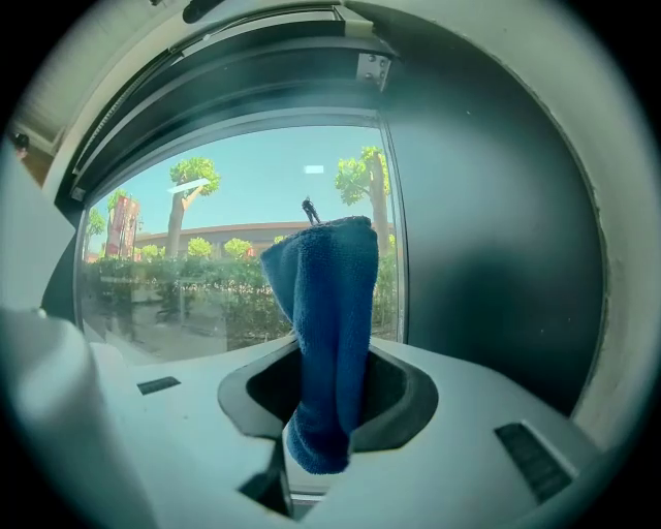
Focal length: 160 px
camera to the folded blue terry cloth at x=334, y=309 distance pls Around 7.5cm
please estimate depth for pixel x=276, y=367 Around 6.4cm
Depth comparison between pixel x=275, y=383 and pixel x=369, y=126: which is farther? Pixel x=369, y=126
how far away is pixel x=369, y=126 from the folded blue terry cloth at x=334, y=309 Around 22.9cm
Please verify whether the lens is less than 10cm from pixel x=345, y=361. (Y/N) Y
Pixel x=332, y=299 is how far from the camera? Around 7.6cm
